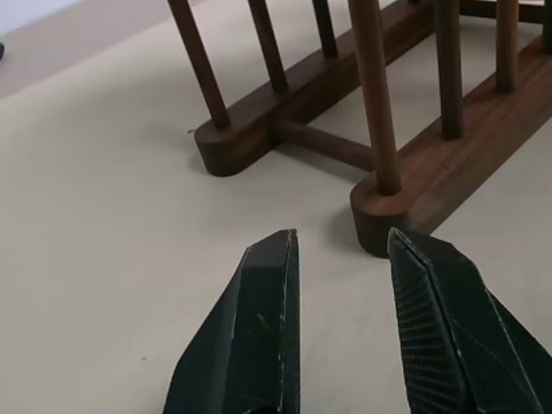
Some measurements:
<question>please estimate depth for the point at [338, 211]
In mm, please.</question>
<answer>approximately 204 mm</answer>
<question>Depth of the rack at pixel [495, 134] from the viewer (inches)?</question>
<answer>approximately 8 in</answer>
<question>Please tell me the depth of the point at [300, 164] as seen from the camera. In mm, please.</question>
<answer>approximately 236 mm</answer>
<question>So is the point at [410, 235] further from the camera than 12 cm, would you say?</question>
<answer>nope</answer>
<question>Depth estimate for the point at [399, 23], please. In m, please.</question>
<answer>approximately 0.29 m</answer>
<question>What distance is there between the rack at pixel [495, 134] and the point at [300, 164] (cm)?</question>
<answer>approximately 8 cm</answer>
